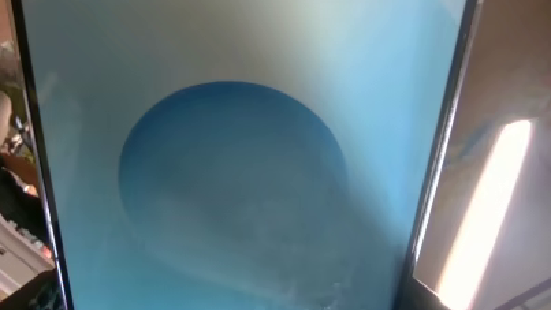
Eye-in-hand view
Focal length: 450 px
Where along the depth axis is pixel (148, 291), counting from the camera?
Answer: 9.1 cm from the camera.
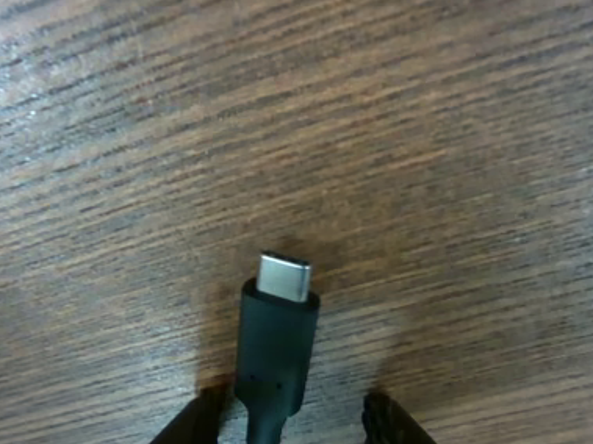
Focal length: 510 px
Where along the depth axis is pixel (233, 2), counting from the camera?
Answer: 6.7 cm from the camera.
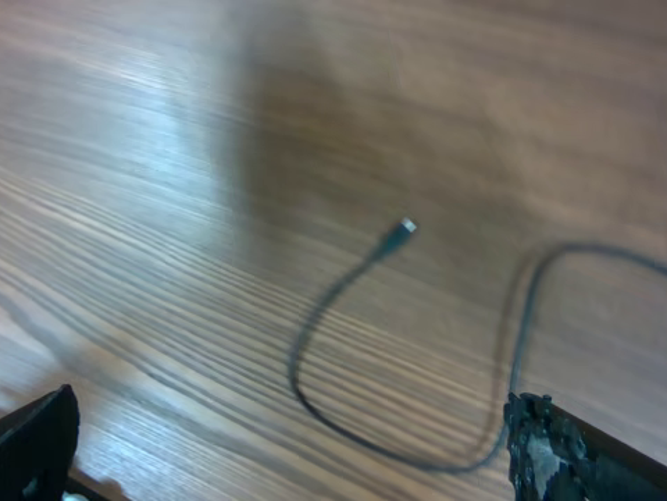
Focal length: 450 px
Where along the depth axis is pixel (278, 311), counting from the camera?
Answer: 37.4 cm from the camera.
